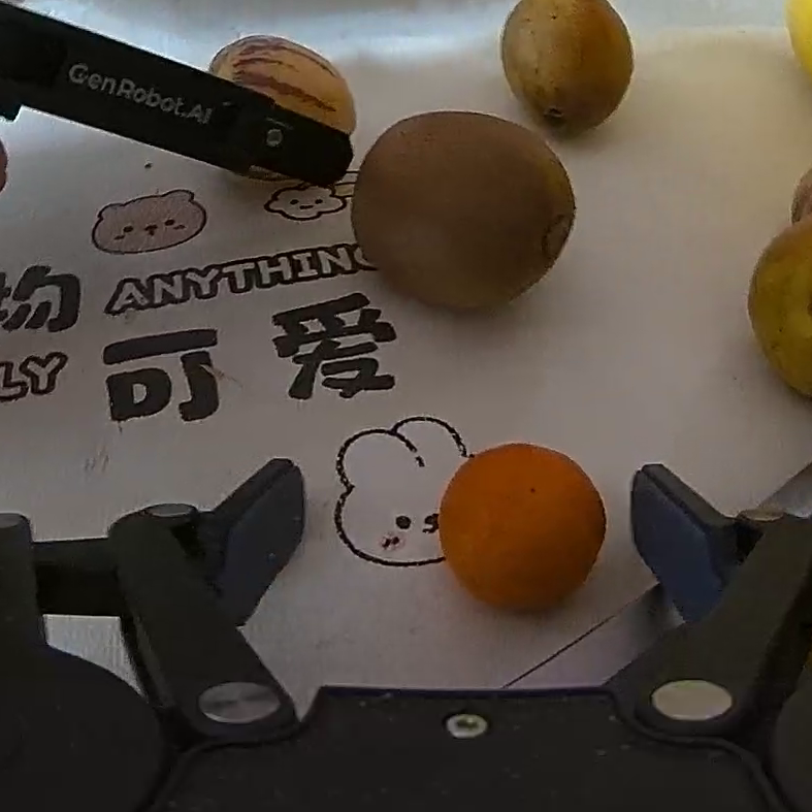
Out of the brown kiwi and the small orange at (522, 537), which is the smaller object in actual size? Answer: The small orange.
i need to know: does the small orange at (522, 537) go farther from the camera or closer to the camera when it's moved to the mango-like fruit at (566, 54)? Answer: Farther.
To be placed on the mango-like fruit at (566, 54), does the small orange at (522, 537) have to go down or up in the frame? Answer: Up.
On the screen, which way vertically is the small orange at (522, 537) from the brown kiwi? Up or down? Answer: Down.
